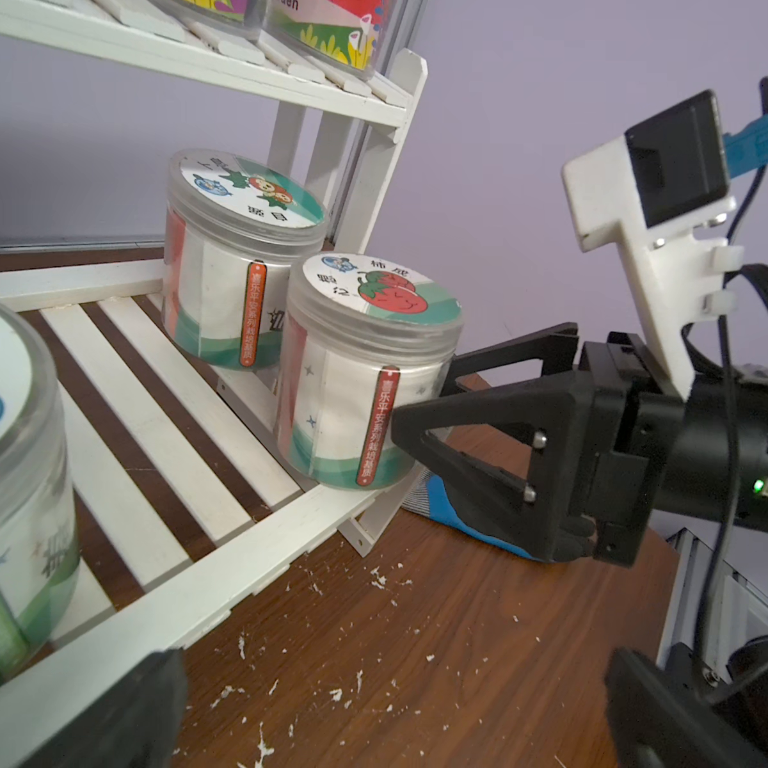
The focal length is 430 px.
Input: Is the lid at <228, 196> found on the right side of the jaws from the camera's view? Write 1 for yes and 0 for no.
Output: 0
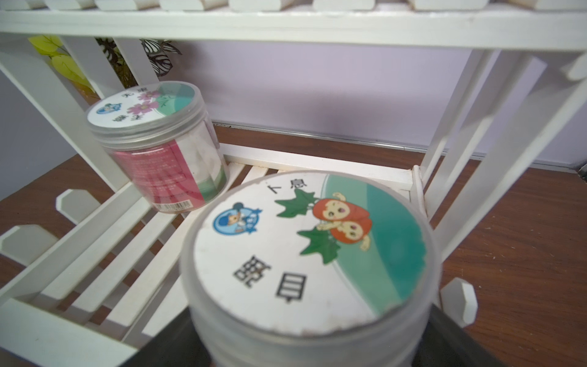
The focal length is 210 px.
Input: Is the jar at <151, 126> found on the right side of the jaws from the camera's view? Write 1 for yes and 0 for no.
Output: 0
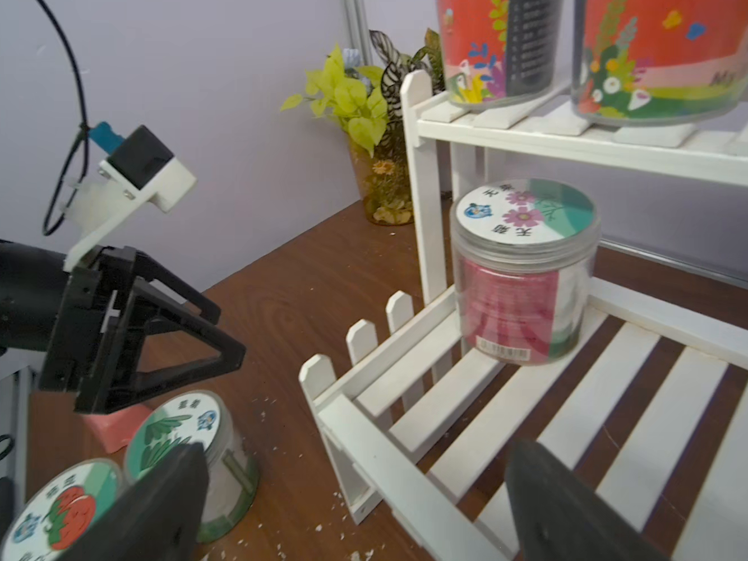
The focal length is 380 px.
Input: Is the lid at <187, 418> found on the right side of the jaws from the camera's view? Write 1 for yes and 0 for no.
Output: 0
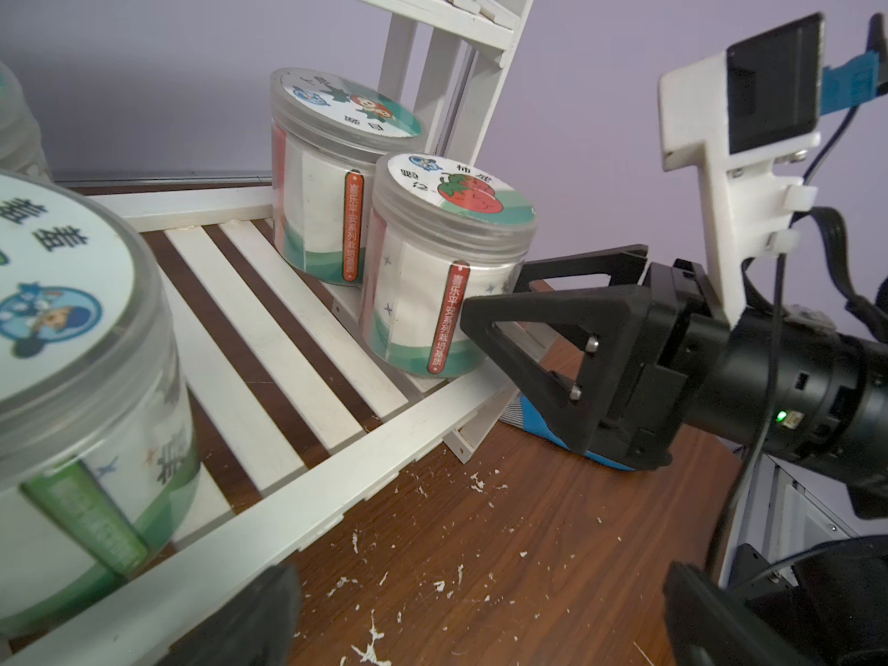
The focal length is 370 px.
Input: Is the lid at <333, 112> found on the right side of the jaws from the camera's view? Write 1 for yes and 0 for no.
Output: 0
